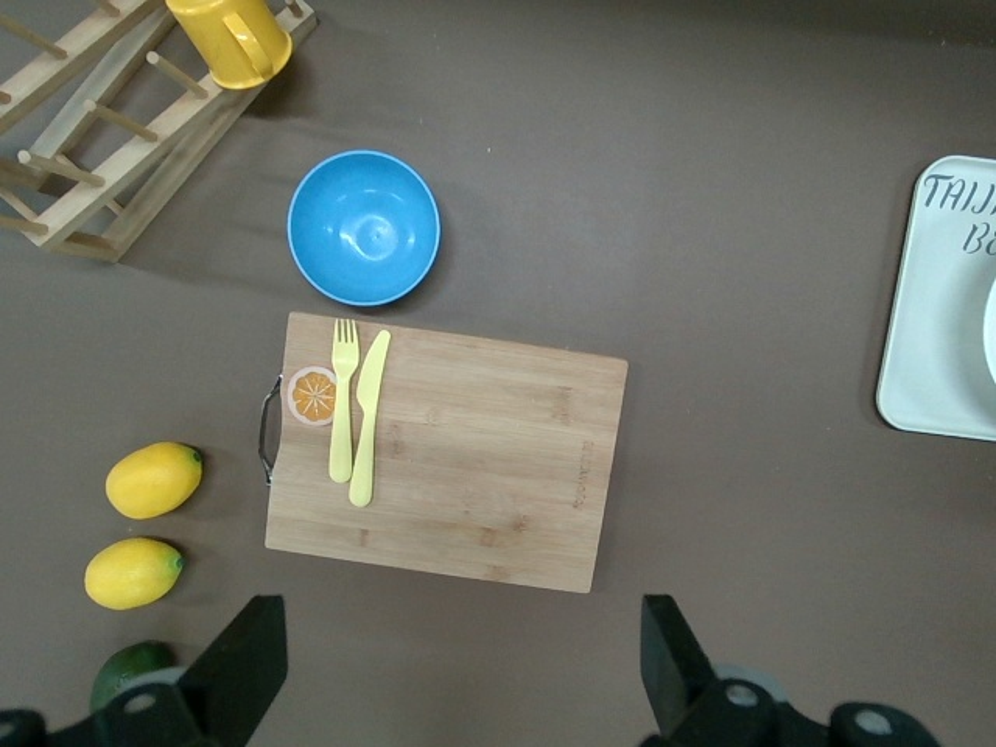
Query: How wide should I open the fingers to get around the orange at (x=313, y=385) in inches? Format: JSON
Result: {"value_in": 1.9}
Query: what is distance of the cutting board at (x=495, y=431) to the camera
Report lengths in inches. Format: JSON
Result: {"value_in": 23.2}
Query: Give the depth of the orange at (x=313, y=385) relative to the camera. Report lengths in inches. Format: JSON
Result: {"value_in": 22.9}
